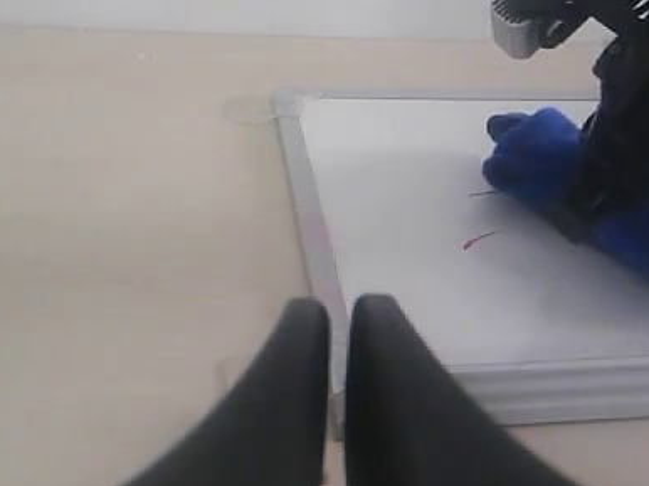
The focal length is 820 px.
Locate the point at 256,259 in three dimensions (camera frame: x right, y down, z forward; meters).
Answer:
(-0.036, 0.009, 0.437)

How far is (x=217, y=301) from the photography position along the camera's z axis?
41.0cm

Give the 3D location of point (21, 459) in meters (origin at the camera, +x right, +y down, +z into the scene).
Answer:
(-0.118, 0.084, 0.337)

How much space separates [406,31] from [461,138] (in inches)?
7.57

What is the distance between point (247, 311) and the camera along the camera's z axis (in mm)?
406

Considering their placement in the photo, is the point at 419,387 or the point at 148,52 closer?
the point at 419,387

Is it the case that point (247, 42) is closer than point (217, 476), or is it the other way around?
point (217, 476)

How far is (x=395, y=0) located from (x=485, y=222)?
290 millimetres

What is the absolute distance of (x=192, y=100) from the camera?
22.86 inches

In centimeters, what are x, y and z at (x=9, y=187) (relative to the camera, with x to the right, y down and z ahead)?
(-17.9, -3.2, 47.5)

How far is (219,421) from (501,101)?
0.56m

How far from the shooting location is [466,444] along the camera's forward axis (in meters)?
0.08

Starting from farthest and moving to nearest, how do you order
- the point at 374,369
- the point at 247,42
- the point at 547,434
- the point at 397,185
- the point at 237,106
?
1. the point at 247,42
2. the point at 237,106
3. the point at 397,185
4. the point at 547,434
5. the point at 374,369

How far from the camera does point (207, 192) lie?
0.48 metres

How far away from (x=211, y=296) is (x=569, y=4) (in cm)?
22.0

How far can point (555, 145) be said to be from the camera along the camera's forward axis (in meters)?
0.46

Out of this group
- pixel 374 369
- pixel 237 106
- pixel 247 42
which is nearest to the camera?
pixel 374 369

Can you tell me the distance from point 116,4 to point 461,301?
0.41 m

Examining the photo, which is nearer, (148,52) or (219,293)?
(219,293)

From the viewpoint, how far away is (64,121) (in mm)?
539

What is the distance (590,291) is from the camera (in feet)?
1.41

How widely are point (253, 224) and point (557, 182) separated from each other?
0.17 metres

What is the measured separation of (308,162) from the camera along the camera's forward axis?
514 millimetres
